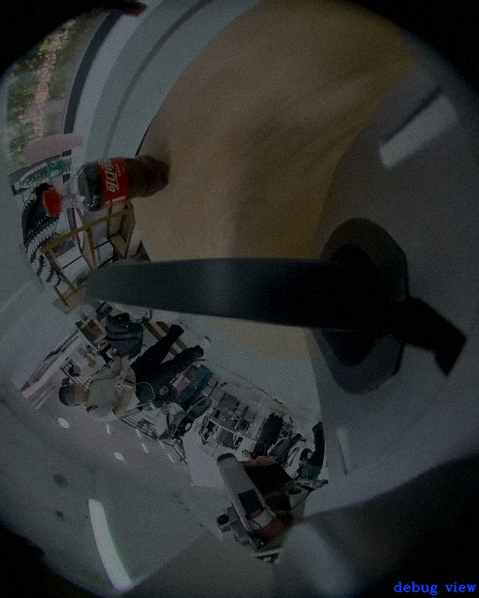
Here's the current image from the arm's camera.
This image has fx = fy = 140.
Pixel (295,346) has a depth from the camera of 0.26 meters.
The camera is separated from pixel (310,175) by 0.10 meters.
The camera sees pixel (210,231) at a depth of 0.19 meters.
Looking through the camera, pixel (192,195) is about 0.17 meters away.
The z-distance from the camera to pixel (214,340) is 1.56 meters.
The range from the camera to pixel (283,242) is 0.16 meters.
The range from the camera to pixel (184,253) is 0.24 meters.
